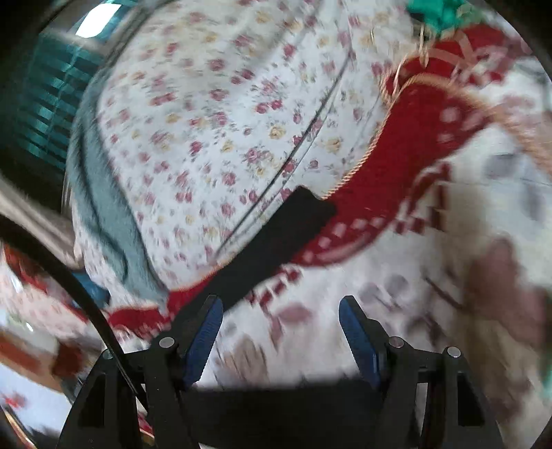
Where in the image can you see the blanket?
(414, 145)

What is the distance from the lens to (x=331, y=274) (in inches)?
10.49

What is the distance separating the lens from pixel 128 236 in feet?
1.66

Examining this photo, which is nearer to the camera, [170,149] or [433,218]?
[433,218]

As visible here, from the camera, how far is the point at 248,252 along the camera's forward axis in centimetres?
38.6

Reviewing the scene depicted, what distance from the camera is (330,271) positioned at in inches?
10.65

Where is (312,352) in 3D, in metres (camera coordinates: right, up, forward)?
(0.040, -0.124, 0.222)

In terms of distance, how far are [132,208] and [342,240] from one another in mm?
517

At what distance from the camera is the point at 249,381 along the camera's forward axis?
249 millimetres

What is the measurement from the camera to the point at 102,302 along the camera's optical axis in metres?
0.92

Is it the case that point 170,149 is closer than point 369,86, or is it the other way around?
point 369,86

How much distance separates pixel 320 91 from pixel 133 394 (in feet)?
1.24

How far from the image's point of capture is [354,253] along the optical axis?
0.856 ft

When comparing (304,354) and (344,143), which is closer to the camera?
(304,354)

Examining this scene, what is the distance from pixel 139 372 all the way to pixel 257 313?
0.26m

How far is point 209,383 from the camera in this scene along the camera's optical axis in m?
0.30

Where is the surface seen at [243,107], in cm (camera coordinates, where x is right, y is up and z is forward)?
(-6.2, 24.5, 32.1)

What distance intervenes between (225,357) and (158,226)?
361 millimetres
